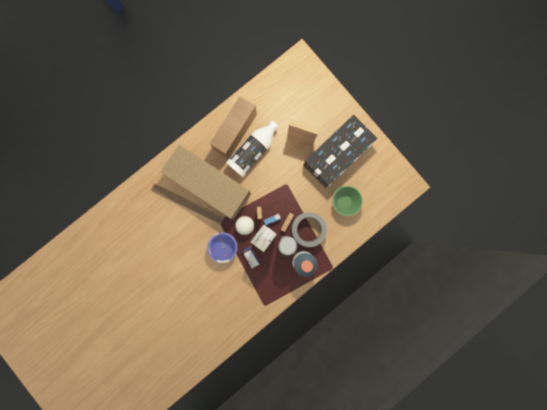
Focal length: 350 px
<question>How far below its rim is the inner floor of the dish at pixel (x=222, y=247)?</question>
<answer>0.038m.</answer>
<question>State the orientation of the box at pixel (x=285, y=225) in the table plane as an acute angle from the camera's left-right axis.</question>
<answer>62°.</answer>
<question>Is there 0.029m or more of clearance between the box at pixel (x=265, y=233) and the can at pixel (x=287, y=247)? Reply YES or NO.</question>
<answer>NO.</answer>
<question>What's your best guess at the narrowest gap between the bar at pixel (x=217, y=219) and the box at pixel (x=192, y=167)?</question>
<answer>0.012m.</answer>
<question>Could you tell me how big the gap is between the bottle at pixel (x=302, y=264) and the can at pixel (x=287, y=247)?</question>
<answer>0.017m.</answer>
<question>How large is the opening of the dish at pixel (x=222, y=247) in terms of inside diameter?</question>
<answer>0.083m.</answer>
